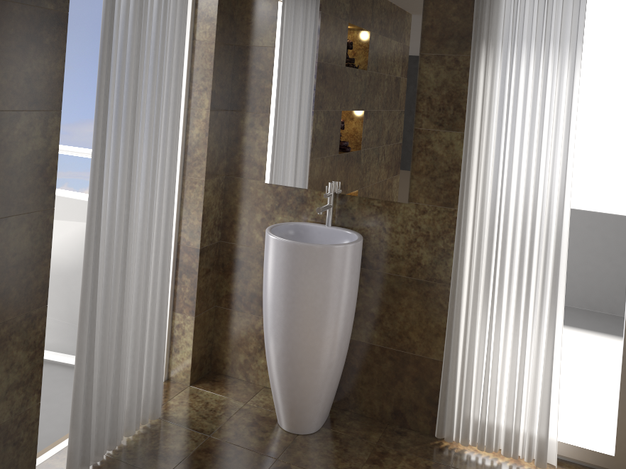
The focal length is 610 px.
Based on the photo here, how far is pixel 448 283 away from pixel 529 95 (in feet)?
3.10

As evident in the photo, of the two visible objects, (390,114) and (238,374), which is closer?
(390,114)

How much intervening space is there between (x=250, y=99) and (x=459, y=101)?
111 cm

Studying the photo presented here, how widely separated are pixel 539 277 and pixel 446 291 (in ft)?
1.39

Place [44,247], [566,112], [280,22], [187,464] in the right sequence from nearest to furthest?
[44,247]
[566,112]
[187,464]
[280,22]

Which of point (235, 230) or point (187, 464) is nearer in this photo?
point (187, 464)

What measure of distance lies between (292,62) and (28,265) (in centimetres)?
157

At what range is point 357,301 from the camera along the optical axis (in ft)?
10.4

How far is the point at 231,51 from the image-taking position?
3.17 metres

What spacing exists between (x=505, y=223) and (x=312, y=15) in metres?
1.37

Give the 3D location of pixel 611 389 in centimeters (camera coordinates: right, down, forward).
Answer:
(173, 87, 386)

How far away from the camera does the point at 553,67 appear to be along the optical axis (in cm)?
259

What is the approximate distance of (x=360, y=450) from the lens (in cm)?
299

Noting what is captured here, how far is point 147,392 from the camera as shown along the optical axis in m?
2.97

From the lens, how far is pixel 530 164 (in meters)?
2.70

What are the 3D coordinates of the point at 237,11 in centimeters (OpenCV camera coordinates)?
(-41, -119, 315)

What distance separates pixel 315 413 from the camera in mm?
3029

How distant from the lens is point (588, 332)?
4.73 meters

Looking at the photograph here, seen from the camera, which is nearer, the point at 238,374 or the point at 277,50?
the point at 277,50

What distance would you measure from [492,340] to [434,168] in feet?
2.64

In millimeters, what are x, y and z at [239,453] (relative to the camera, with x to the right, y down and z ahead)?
(-315, 908, 2894)

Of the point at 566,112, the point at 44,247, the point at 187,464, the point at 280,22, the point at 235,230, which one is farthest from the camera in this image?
the point at 235,230

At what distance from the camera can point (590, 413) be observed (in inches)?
140
